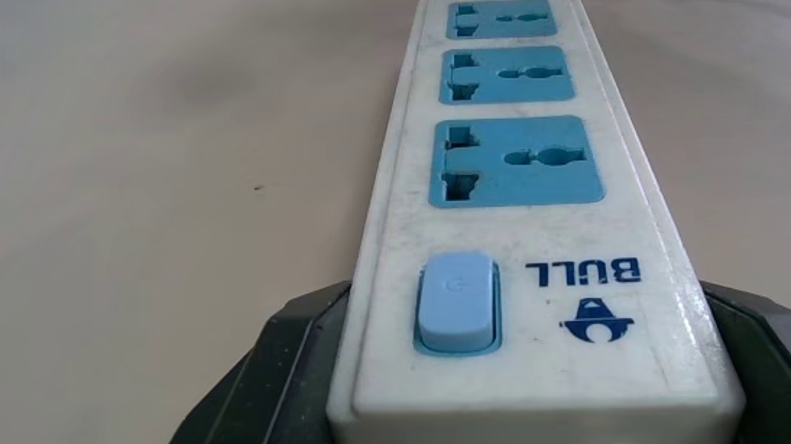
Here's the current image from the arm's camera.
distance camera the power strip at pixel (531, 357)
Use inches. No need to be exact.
Somewhere near 3 in.
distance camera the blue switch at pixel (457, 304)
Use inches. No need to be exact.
Somewhere near 3 in.
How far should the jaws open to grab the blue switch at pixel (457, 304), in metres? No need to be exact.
I'd say 0.01 m.
